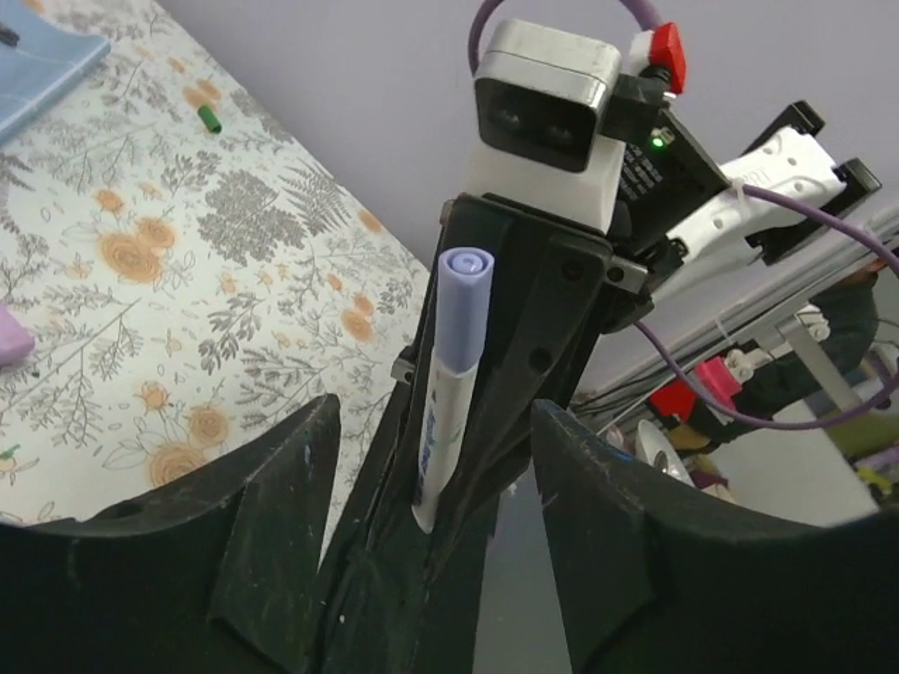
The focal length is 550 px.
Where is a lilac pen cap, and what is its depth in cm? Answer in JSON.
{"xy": [464, 267], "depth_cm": 12.1}
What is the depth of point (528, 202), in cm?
20.8
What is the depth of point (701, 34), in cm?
62.0
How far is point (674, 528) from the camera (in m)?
0.063
